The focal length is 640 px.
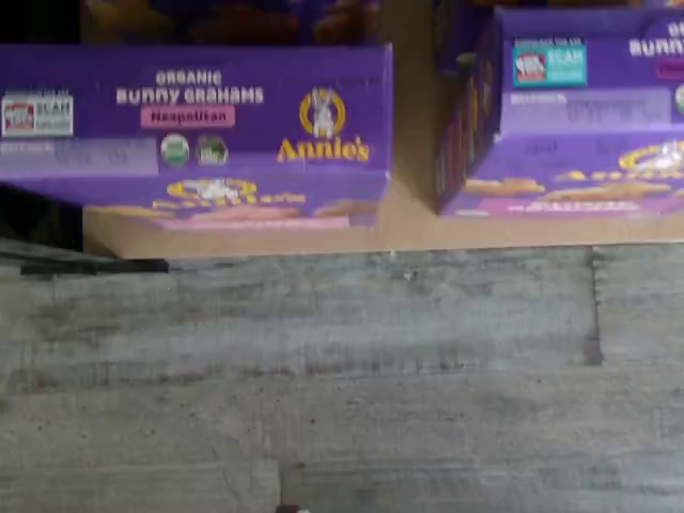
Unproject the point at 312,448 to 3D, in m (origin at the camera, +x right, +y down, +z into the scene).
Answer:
(-0.029, 0.133, 0.478)

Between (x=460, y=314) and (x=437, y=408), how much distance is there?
7.1cm

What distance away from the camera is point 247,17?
11.99 inches

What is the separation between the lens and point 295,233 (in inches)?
16.37

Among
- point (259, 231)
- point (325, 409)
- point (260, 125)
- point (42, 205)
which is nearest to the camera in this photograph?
point (260, 125)

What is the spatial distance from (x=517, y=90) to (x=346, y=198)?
0.086 meters

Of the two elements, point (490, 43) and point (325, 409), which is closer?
point (490, 43)

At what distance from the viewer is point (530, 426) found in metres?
0.474

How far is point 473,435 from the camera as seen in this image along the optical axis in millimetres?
475

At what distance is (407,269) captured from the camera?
486 mm

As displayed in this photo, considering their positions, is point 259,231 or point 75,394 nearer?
point 259,231

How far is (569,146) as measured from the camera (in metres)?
0.234

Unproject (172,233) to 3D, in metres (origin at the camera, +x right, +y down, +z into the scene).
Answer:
(-0.116, -0.022, 0.418)

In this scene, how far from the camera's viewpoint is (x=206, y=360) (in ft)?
1.594

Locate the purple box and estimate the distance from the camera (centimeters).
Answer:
(203, 129), 21.7 centimeters

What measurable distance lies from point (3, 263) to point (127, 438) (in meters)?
0.154

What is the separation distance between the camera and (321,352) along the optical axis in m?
0.483

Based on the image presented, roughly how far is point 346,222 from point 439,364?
0.162 meters
